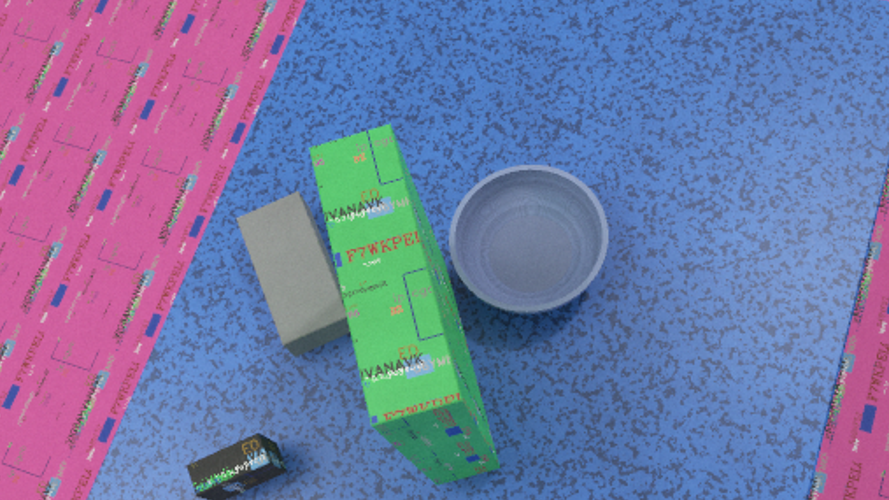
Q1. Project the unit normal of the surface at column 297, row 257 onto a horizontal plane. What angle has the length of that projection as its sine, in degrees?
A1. 0

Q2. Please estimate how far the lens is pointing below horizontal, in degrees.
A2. 66

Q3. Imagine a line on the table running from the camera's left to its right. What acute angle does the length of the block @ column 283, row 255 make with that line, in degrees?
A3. 68

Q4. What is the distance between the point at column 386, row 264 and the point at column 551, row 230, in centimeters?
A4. 25.4

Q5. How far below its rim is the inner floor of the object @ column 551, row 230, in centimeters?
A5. 3.4

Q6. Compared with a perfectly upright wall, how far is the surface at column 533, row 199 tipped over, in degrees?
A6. 46

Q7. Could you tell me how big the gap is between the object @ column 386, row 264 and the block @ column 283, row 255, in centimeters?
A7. 3.1

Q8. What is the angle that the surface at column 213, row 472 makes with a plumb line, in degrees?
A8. 90

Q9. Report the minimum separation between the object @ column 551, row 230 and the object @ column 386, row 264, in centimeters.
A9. 0.7

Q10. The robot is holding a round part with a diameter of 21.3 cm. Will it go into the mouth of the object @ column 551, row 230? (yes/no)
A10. no

